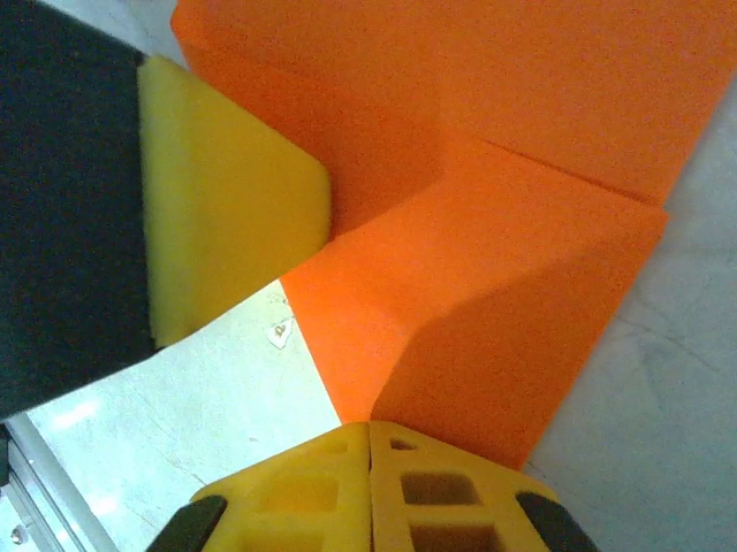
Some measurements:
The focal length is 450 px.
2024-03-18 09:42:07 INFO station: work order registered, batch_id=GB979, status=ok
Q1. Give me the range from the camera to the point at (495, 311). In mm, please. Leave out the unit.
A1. 72

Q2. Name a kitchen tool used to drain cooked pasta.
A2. A colander

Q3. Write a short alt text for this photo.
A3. A gripper's fingertips point at a folded orange sheet on a pale, scuffed surface, with a black and yellow object to the left.

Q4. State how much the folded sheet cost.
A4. The photo doesn't show what the folded sheet cost, so I can't tell.

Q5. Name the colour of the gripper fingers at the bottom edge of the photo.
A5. Yellow

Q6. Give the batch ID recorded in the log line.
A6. GB979

